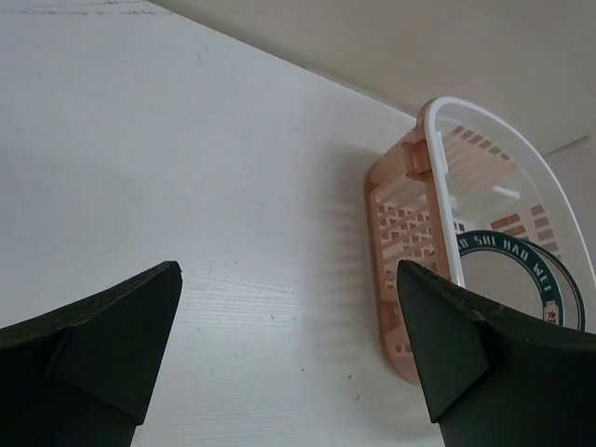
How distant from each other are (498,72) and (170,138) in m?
0.578

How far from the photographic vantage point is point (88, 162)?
392 mm

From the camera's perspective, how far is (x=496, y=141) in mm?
579

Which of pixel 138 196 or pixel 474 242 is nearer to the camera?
pixel 138 196

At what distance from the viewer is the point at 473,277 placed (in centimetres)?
47.9

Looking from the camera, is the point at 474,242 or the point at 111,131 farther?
the point at 474,242

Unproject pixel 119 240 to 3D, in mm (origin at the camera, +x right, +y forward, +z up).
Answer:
(-190, 381, -13)

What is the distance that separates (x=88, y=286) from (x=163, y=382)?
0.390 feet

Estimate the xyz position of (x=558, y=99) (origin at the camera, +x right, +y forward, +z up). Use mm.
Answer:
(510, 713, 256)

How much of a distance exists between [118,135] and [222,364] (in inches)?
11.21

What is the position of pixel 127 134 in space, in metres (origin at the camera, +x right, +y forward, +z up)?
(-0.203, 0.423, 0.110)

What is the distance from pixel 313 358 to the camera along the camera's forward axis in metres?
0.448

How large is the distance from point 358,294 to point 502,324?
0.444 metres

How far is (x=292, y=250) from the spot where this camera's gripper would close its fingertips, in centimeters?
33.6

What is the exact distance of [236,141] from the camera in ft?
1.631

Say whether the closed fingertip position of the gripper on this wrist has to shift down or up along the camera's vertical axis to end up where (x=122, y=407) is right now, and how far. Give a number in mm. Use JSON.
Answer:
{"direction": "down", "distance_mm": 35}

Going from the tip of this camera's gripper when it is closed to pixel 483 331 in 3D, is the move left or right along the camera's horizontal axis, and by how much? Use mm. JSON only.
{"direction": "right", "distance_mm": 46}

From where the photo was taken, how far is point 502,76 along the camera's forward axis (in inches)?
25.87

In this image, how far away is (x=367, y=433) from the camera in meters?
0.451

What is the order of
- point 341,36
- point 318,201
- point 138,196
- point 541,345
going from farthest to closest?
point 341,36 > point 318,201 > point 138,196 > point 541,345

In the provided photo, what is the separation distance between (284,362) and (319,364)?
0.160 ft

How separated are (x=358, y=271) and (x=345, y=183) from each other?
141mm

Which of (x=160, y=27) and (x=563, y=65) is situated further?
(x=563, y=65)

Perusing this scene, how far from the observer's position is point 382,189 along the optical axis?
1.745 feet

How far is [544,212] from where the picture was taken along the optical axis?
599 mm

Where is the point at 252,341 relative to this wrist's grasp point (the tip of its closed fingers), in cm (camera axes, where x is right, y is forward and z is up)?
(-4.9, 26.8, -11.3)

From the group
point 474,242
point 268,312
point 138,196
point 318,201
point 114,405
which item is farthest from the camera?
point 318,201
